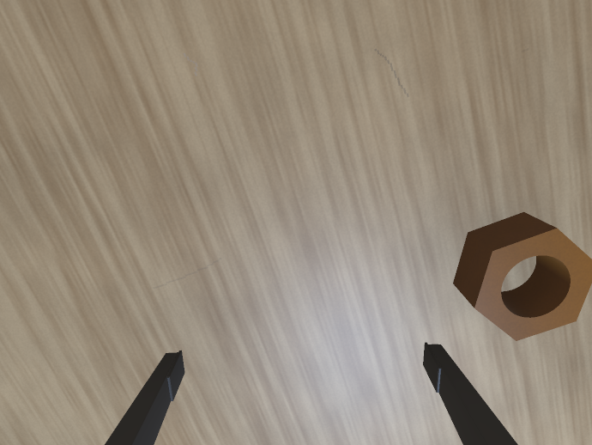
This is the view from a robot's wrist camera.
Operator: what's the real distance the nut located at (544, 288) to the spot at pixel (238, 361)
Robot: That's roughly 0.127 metres.
Operator: depth of the nut located at (544, 288)
Robot: Somewhere near 0.150 metres.
Operator: Between the spot at pixel (66, 20) and the spot at pixel (366, 268), how far is it?
Robot: Straight line: 0.137 metres.
Operator: Which of these is closer to the viewer: the spot at pixel (225, 350) or the spot at pixel (66, 20)?
Robot: The spot at pixel (66, 20) sits closer.
Operator: What's the depth to the spot at pixel (59, 45)?
Robot: The camera is 0.133 metres from the spot at pixel (59, 45).
Operator: closer to camera: the spot at pixel (238, 361) or the spot at pixel (526, 168)?
Robot: The spot at pixel (526, 168).
